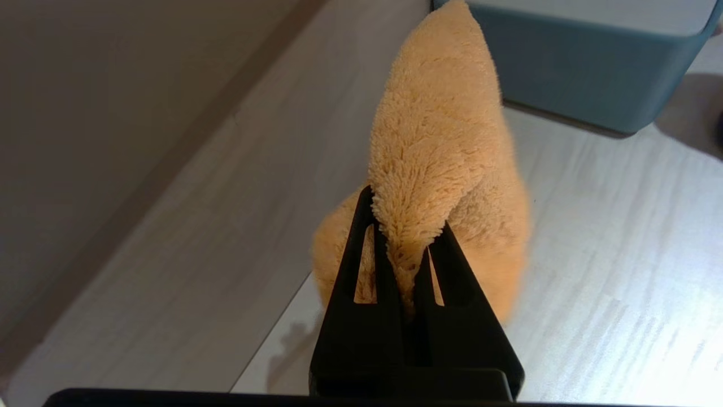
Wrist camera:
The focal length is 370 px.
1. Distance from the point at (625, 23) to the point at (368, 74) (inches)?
6.0 inches
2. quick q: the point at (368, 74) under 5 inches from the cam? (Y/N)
N
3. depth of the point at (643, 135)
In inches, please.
10.4 inches
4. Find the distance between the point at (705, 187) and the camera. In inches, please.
9.4 inches
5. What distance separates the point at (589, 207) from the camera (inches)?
10.0 inches
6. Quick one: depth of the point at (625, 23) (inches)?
8.0 inches
